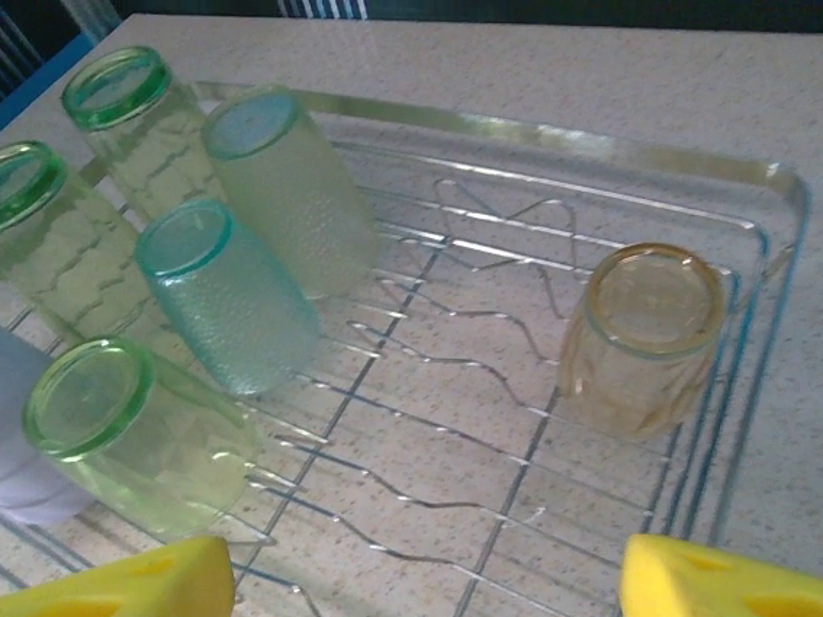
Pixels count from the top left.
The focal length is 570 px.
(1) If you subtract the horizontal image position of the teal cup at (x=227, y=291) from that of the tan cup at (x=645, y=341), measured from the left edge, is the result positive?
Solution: yes
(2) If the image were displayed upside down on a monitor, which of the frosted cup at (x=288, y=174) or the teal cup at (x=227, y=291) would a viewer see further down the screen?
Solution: the frosted cup
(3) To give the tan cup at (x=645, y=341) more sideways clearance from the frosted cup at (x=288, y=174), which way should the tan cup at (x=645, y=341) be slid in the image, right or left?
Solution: right
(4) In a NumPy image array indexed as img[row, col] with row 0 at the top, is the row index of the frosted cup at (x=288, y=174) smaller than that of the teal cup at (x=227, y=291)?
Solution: yes
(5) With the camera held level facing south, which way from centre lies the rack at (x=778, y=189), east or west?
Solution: west
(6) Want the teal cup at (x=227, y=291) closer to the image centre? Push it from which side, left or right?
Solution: left
